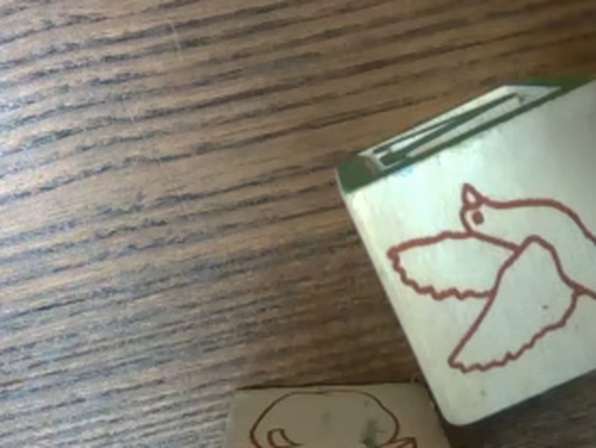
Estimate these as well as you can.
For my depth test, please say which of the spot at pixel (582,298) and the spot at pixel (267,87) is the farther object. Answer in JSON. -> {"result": "spot at pixel (267,87)"}
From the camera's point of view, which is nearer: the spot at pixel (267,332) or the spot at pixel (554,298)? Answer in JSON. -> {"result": "spot at pixel (554,298)"}
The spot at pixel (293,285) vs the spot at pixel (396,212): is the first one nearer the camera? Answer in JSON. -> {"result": false}
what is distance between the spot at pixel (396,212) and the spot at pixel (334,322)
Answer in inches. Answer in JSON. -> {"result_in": 1.5}
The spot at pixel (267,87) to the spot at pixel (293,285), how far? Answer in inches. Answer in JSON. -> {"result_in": 1.2}
